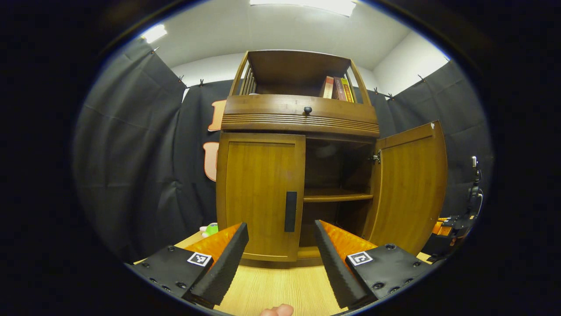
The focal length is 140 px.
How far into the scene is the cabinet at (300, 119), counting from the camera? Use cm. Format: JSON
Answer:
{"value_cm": 43.6}
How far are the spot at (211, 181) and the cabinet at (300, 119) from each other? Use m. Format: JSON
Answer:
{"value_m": 0.848}
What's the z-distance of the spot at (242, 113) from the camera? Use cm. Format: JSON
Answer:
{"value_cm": 43.9}
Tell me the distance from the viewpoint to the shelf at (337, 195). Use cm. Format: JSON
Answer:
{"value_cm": 46.5}
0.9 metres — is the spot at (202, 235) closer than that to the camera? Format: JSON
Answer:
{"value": true}
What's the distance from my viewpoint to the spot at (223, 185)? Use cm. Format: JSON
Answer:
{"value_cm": 41.2}
